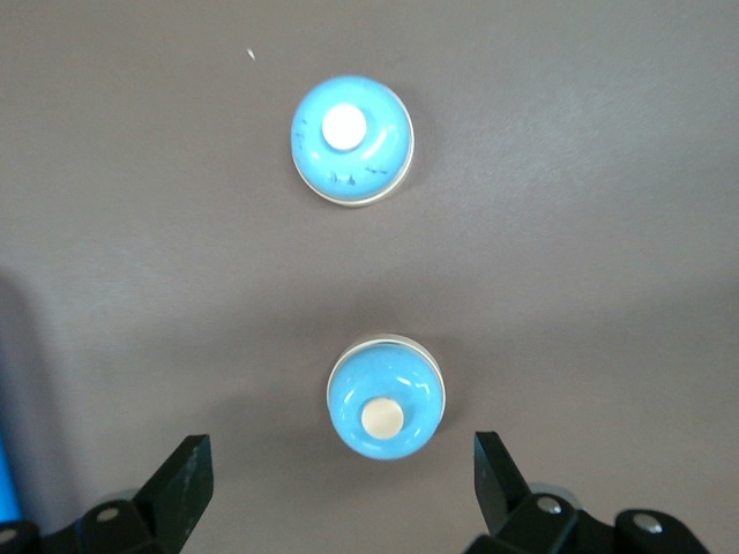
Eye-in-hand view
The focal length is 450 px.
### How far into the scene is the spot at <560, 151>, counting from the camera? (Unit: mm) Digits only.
234

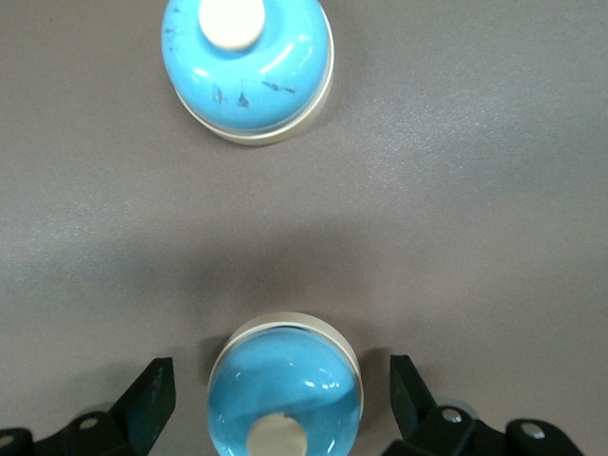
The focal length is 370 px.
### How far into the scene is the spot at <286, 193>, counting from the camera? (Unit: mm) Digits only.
154

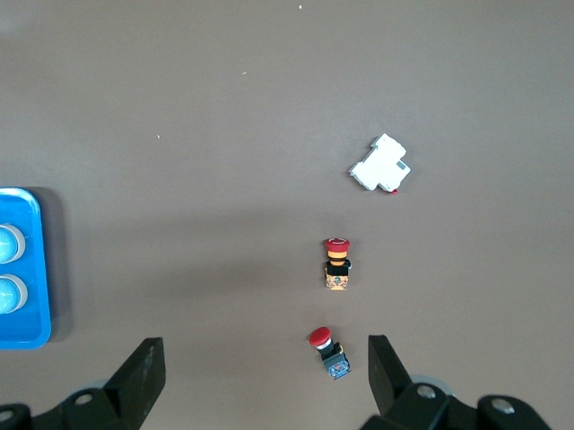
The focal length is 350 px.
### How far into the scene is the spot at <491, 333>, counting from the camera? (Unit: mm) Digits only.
574

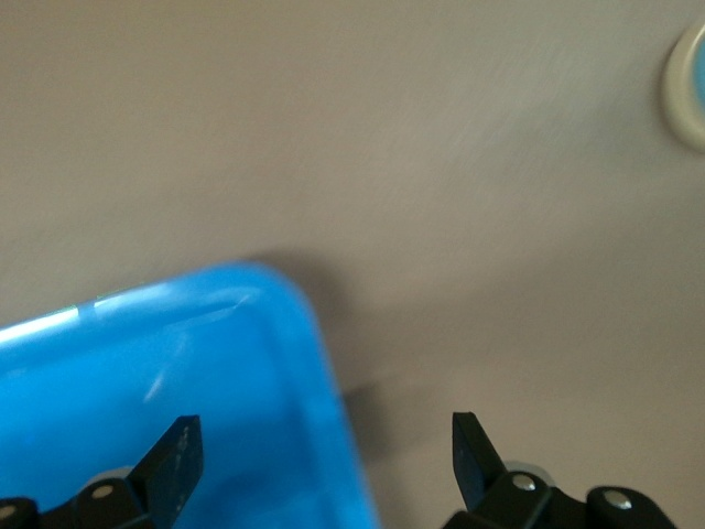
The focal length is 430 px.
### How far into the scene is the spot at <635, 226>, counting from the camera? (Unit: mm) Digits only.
216

